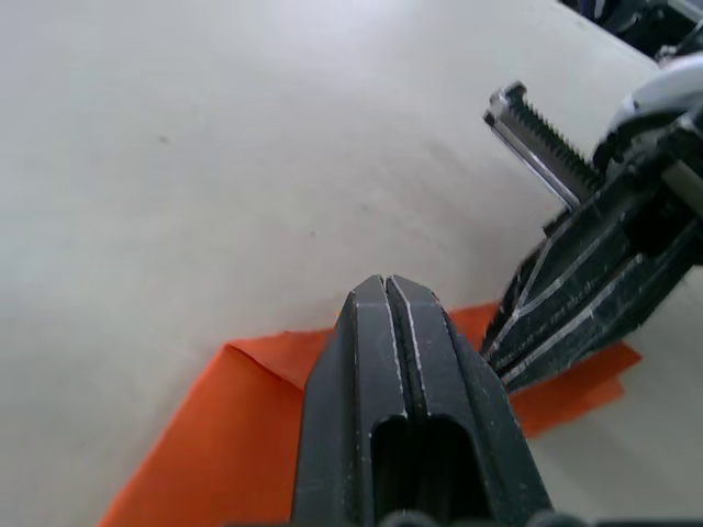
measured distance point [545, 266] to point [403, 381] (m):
0.065
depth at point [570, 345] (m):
0.102
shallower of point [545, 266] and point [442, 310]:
point [442, 310]
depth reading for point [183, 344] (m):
0.107
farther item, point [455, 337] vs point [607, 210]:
point [607, 210]
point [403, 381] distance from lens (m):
0.063
